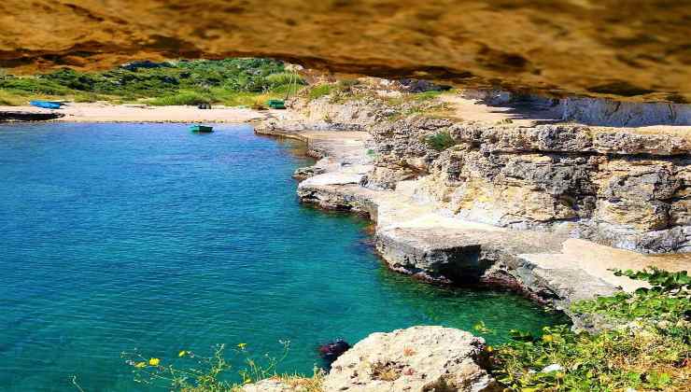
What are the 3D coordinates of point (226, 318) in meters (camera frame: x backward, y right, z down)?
(-14.89, -2.87, 2.96)

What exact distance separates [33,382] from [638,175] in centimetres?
1525

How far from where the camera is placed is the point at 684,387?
6.76 meters

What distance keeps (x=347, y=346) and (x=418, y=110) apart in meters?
16.2

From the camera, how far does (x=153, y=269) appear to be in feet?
59.8

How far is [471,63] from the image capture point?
2596 mm

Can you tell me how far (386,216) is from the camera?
2094cm

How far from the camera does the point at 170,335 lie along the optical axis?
14.0 m

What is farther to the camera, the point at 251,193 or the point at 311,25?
the point at 251,193

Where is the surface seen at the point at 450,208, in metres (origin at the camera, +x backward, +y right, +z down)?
(-20.17, 3.43, 0.41)

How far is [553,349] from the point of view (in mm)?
8406

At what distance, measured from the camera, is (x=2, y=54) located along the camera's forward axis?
3.01 metres

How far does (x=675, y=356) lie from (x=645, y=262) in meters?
8.80

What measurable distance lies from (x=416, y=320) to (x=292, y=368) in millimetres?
3765

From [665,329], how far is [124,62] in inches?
297

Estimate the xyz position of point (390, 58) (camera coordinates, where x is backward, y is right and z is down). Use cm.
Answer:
(-267, 20, -59)

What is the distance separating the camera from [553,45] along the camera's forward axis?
2.19 metres

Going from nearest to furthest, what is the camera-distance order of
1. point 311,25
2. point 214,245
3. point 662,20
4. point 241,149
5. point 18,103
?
point 662,20
point 311,25
point 214,245
point 241,149
point 18,103

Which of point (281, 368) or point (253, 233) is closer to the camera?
point (281, 368)

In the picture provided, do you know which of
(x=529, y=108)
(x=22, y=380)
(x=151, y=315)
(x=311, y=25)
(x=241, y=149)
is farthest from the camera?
(x=241, y=149)

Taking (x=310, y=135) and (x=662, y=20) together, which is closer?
(x=662, y=20)

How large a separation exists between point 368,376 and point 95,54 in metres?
5.72

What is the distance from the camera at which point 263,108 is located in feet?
239
